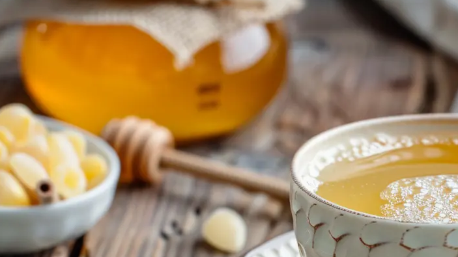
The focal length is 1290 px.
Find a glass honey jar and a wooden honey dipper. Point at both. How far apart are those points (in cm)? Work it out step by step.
Glass honey jar: pixel (151, 76), depth ~ 60.6 cm
Wooden honey dipper: pixel (162, 154), depth ~ 59.7 cm
Offset in the image plane ~ 3.8 cm
Depth offset = 60.6 - 59.7 = 0.9 cm
Distance = sqrt(offset in the image plane**2 + depth offset**2) = sqrt(3.8**2 + 0.9**2) = 3.9 cm
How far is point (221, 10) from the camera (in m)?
0.618
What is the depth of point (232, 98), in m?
0.634
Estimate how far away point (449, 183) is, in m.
0.418
